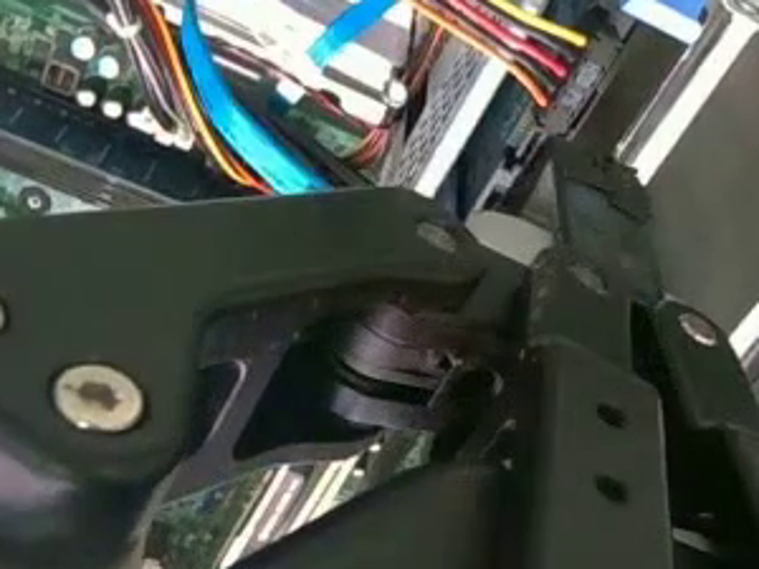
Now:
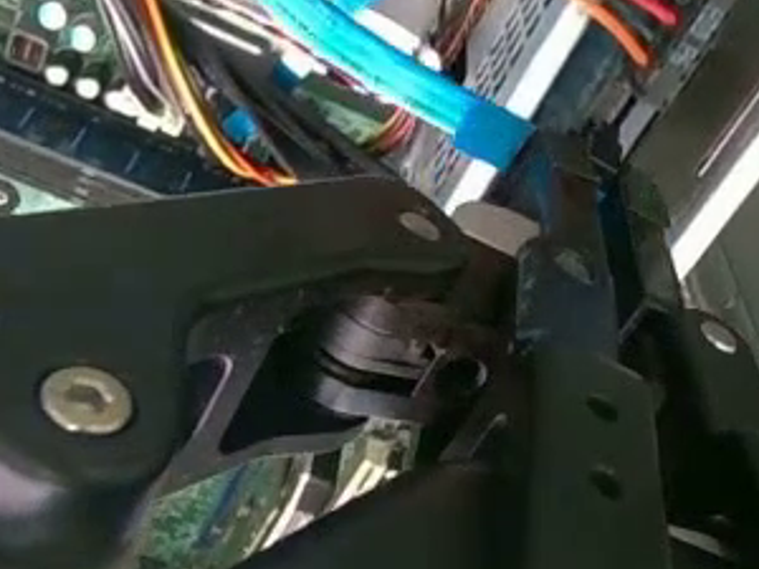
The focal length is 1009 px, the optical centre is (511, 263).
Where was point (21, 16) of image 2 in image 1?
[56, 48]
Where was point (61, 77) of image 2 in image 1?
[90, 99]
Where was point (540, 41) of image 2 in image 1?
[472, 84]
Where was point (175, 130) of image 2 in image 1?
[187, 145]
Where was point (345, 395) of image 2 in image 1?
moved
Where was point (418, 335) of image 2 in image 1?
moved
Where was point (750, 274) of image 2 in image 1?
[671, 267]
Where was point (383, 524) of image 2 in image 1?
on the gripper
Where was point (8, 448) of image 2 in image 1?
on the gripper
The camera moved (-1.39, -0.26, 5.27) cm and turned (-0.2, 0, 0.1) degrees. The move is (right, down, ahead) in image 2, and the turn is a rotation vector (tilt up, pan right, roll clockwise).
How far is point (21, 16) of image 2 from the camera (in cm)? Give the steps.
Match in image 1: (56, 48)
Lens distortion: small
Corrected for the turn = (56, 48) rotated by (0.2, 0, -0.1) degrees = (55, 45)
Parallax in x = 55 - 21 = 34 px
Pixels from centre = 55 - 511 = -456 px
Depth = (focal length * move right - pixels from centre * move ahead) / parallax = (1009 * (-1.39) - (-456) * 5.27) / 34 = (-1402.51 - (-2403.12)) / 34 = 1000.61 / 34 = 29.4 cm
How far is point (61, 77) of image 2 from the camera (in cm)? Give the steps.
Match in image 1: (90, 99)
Lens distortion: small
Corrected for the turn = (90, 99) rotated by (0.2, 0, -0.1) degrees = (89, 96)
Parallax in x = 89 - 61 = 28 px
Pixels from centre = 89 - 511 = -422 px
Depth = (focal length * move right - pixels from centre * move ahead) / parallax = (1009 * (-1.39) - (-422) * 5.27) / 28 = (-1402.51 - (-2223.94)) / 28 = 821.43 / 28 = 29.3 cm
